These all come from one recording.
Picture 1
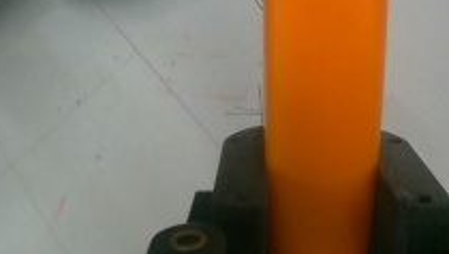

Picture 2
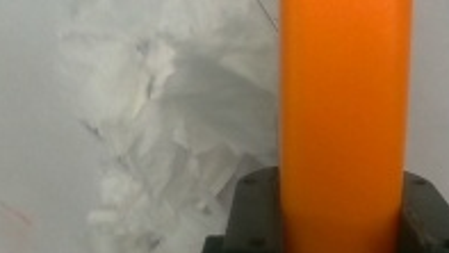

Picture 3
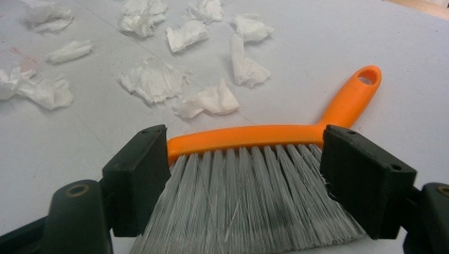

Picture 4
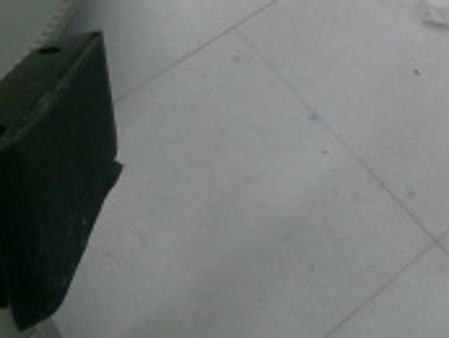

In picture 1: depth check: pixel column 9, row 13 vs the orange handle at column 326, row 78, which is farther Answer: pixel column 9, row 13
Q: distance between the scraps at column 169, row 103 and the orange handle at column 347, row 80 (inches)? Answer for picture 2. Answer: 4.6 in
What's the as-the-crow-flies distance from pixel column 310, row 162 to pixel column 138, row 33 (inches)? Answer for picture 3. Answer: 8.3 in
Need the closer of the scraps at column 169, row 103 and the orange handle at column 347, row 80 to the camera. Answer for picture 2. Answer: the orange handle
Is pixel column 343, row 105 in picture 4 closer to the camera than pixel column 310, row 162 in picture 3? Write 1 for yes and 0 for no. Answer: 0
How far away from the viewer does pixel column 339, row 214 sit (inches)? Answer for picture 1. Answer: 3.4 in
